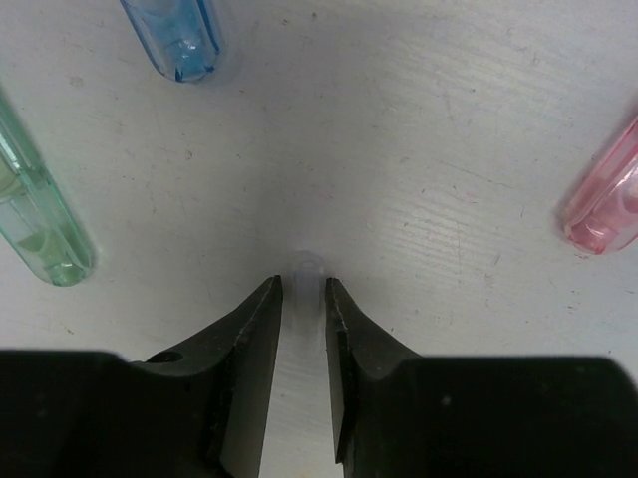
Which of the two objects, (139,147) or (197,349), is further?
(139,147)

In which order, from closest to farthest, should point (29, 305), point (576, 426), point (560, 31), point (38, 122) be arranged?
point (576, 426) → point (560, 31) → point (38, 122) → point (29, 305)

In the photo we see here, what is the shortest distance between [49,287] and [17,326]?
1.13 inches

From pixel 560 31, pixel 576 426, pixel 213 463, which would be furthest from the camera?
pixel 560 31

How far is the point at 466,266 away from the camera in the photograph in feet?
0.466

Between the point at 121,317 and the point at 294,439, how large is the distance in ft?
0.320

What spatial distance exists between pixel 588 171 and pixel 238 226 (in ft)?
0.390

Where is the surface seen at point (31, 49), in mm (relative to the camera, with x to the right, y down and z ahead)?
(-90, -61, 120)

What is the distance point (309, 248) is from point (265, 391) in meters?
0.051

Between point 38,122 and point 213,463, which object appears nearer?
point 213,463

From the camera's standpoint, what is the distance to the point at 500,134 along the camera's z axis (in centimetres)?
12.2

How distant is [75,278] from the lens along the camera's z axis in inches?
5.83

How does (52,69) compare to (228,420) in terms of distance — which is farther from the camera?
(52,69)

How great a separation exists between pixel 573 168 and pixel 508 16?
0.170 feet

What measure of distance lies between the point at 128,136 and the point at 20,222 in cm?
5.2

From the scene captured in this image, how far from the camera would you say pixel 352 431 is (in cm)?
6.1

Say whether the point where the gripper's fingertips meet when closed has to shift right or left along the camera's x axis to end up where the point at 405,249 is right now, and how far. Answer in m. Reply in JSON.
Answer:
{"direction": "right", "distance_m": 0.037}

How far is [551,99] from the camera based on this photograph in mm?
117

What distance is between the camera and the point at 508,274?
0.142 m

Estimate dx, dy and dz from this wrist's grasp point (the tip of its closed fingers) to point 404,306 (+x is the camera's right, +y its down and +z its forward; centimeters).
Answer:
(3.9, 0.7, 0.1)

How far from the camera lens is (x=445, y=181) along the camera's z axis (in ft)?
0.426

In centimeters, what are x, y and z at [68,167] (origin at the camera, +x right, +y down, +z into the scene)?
(-8.8, -2.7, 13.6)

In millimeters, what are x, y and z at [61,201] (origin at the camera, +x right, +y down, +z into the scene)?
(-92, -15, 137)

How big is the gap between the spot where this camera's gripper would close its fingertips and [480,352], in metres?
0.077

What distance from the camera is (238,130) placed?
0.127m

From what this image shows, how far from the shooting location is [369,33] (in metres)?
0.113

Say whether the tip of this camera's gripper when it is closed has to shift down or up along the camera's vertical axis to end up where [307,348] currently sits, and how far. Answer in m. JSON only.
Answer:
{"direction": "down", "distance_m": 0.026}
